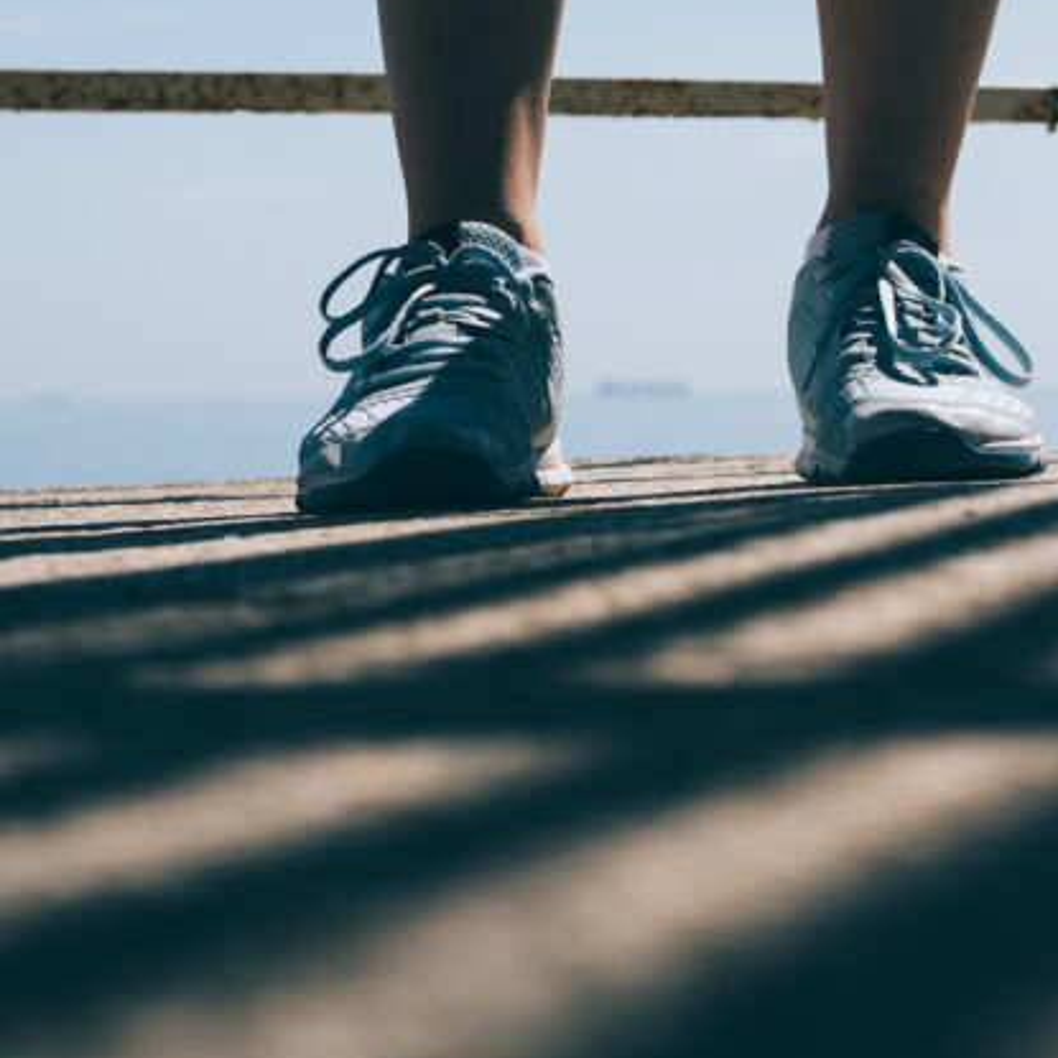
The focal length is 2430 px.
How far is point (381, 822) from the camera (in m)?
0.694
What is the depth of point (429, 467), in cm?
113.4
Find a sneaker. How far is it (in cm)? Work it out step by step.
Location: (442, 381)
Endpoints: (381, 508), (508, 238)
Apparent size = sqrt((508 - 381)^2 + (508 - 238)^2) = 298 px
Actual size ≈ 14.7 cm
Distance = focal length * actual size / apparent size = 2430 * 14.7 / 298 = 119.9 cm
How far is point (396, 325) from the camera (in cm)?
122.6
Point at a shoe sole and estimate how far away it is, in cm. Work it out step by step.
Location: (434, 485)
Endpoints: (297, 495), (569, 475)
Apparent size = sqrt((569 - 297)^2 + (495 - 475)^2) = 273 px
Actual size ≈ 12.8 cm
Distance = focal length * actual size / apparent size = 2430 * 12.8 / 273 = 113.9 cm
